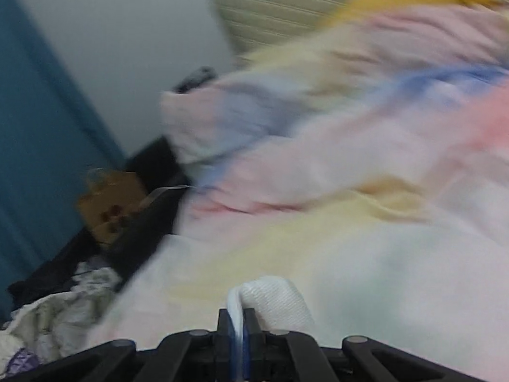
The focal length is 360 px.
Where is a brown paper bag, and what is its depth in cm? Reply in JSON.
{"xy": [113, 198], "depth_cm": 143.6}
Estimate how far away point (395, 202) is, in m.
0.407
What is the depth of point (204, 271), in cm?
55.0
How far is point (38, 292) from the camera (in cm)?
107.2
